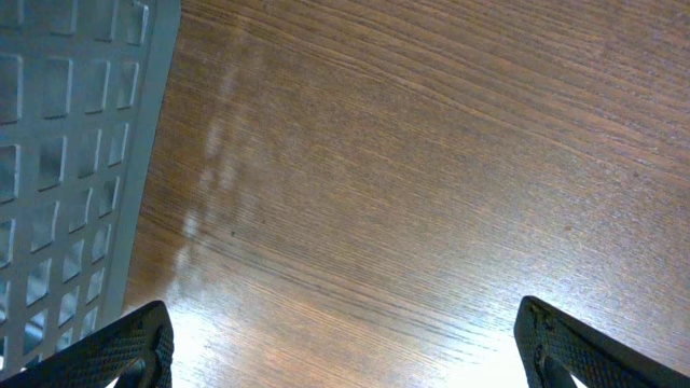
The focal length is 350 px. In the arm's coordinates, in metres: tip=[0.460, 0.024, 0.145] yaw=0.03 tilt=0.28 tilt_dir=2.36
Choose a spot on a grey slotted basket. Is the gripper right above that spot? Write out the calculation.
Grey slotted basket: pixel (87, 47)
Spot straight below the gripper: (387, 189)
Error right in the picture ≈ -0.141 m
Error up in the picture ≈ 0.081 m
Picture right, in the arm's axes = (cos(yaw), sin(yaw)) = (cos(0.03), sin(0.03)) = (1.000, 0.030)
Picture up, in the arm's axes = (-sin(yaw), cos(yaw)) = (-0.030, 1.000)
Move = error right * picture right + error up * picture up = -0.141 * (1.000, 0.030) + 0.081 * (-0.030, 1.000) = (-0.143, 0.077) m
Target = tip + move = (0.460, 0.024) + (-0.143, 0.077) = (0.317, 0.101) m
Distance to move = sqrt((-0.143)^2 + 0.077^2) = 0.162 m
Lined up (within 0.02 m)? 0.162 >= 0.02, so no
